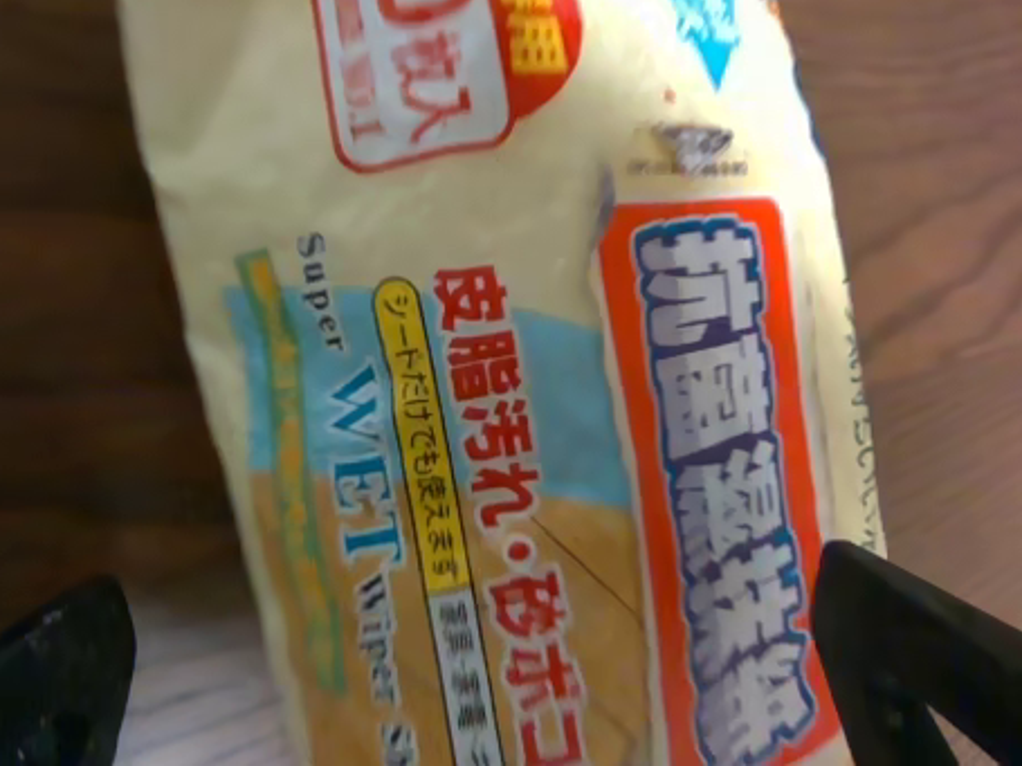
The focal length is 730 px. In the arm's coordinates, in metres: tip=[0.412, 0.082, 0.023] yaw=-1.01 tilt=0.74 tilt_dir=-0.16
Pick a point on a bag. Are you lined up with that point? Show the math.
Bag: pixel (488, 169)
Where the gripper would land if it went straight down: (447, 625)
Error right in the picture ~ -0.008 m (measured in the arm's xy plane; from this camera angle, the point appears right of the landing spot)
Error up in the picture ~ 0.053 m
Picture right, in the arm's axes = (cos(yaw), sin(yaw)) = (cos(-1.01), sin(-1.01)) = (0.532, -0.847)
Picture up, in the arm's axes = (-sin(yaw), cos(yaw)) = (0.847, 0.532)
Move = error right * picture right + error up * picture up = -0.008 * (0.532, -0.847) + 0.053 * (0.847, 0.532) = (0.041, 0.035) m
New position = tip + move = (0.412, 0.082) + (0.041, 0.035) = (0.453, 0.117) m
Length of the move = sqrt(0.041**2 + 0.035**2) = 0.054 m
Lined up (within 0.02 m)? 0.054 >= 0.02, so no
